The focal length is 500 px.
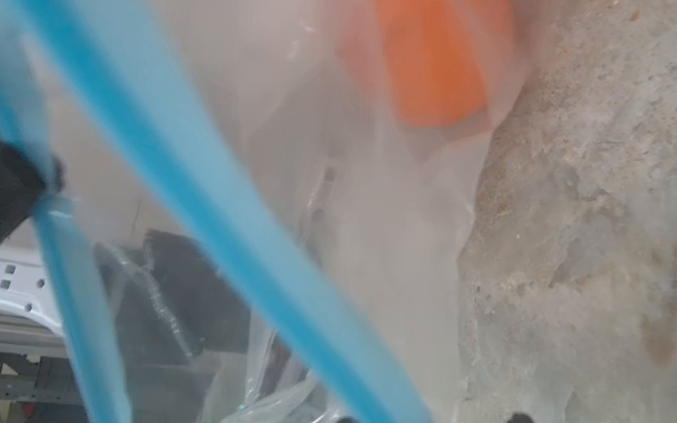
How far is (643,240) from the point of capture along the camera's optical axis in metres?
0.132

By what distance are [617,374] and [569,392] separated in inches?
0.78

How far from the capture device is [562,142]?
0.565 feet

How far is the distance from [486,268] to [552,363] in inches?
2.03

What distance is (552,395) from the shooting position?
15.8cm

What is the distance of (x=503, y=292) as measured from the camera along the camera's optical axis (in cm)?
19.1

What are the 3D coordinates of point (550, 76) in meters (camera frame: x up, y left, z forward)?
(0.050, -0.085, 0.184)

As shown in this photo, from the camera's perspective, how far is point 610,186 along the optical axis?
0.481 ft

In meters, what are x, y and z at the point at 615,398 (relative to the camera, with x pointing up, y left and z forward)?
(-0.049, -0.077, 0.134)

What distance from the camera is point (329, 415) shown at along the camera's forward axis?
0.289 meters

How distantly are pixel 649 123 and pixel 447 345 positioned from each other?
0.125m

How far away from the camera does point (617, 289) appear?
139mm

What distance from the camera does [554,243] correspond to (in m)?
0.168

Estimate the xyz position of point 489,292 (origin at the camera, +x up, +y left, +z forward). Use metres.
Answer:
(-0.030, -0.062, 0.200)

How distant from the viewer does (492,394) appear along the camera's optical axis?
0.187 m
